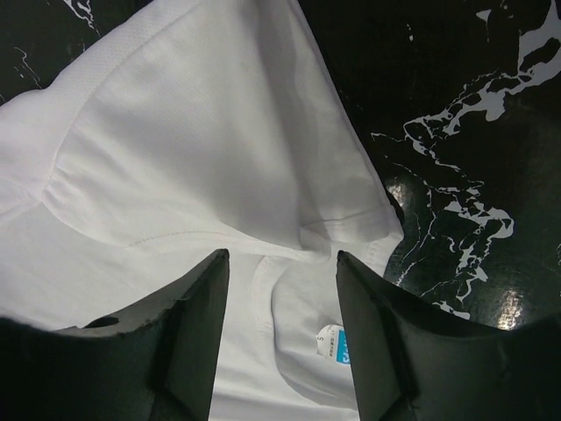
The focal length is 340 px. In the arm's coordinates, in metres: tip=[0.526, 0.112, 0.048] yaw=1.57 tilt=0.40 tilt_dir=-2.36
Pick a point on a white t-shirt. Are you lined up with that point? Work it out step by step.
White t-shirt: pixel (195, 135)
Spot straight below the gripper: (294, 227)
Error right in the image ≈ -0.046 m
Error up in the image ≈ 0.043 m
Image right, in the arm's axes = (cos(yaw), sin(yaw)) = (cos(1.57), sin(1.57)) = (0.001, 1.000)
Image up, in the arm's axes = (-sin(yaw), cos(yaw)) = (-1.000, 0.001)
Move = error right * image right + error up * image up = -0.046 * (0.001, 1.000) + 0.043 * (-1.000, 0.001) = (-0.043, -0.046) m
Goal = tip + move = (0.526, 0.112) + (-0.043, -0.046) = (0.483, 0.066) m
Length of the move = sqrt((-0.043)^2 + (-0.046)^2) = 0.063 m
Lined up (within 0.02 m)? 0.063 >= 0.02, so no
